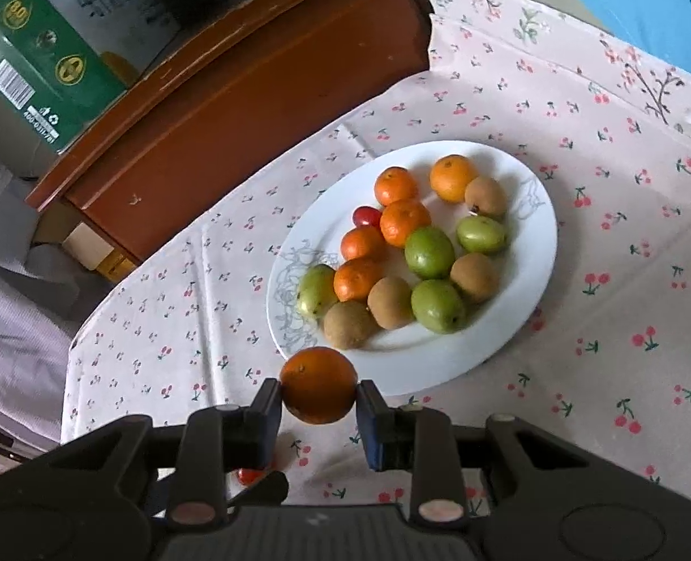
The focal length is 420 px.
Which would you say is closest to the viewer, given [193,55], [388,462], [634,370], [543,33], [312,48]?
[388,462]

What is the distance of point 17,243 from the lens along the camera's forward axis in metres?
0.51

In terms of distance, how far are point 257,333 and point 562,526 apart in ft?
0.91

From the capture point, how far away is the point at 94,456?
6.8 centimetres

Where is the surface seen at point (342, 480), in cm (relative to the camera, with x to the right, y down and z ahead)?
(0.0, 10.8, 21.0)

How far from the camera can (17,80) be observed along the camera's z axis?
11.01 inches

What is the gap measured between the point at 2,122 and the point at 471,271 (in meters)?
0.88

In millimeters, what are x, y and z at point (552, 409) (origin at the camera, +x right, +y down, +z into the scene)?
(100, 61, 178)

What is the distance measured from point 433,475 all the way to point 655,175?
248 millimetres

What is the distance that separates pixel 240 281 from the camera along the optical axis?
1.162 feet

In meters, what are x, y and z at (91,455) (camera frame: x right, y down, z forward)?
(-0.050, 0.035, 0.068)

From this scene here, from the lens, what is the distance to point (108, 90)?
0.32m

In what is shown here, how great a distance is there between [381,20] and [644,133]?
0.28m

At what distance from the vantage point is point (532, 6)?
0.728ft

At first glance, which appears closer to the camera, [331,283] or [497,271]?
[497,271]

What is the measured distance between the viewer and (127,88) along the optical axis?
0.33 m

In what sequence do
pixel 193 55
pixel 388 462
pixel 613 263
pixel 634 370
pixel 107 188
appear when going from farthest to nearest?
pixel 107 188 → pixel 193 55 → pixel 613 263 → pixel 634 370 → pixel 388 462

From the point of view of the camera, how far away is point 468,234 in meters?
0.24

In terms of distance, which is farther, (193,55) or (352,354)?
(193,55)

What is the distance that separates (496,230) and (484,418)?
10.5 centimetres

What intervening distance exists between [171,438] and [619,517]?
3.56 inches

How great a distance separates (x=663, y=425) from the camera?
0.14m
